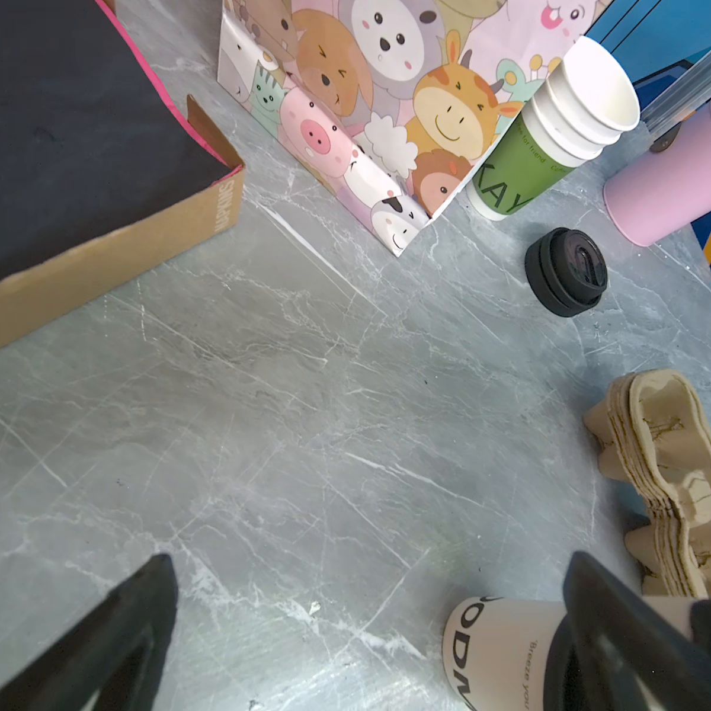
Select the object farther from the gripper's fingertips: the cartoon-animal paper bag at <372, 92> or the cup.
the cartoon-animal paper bag
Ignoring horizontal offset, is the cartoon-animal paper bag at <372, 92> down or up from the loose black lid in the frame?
up
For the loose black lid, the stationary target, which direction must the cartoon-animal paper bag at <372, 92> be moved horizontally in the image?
right
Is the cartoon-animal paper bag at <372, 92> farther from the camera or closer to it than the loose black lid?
closer
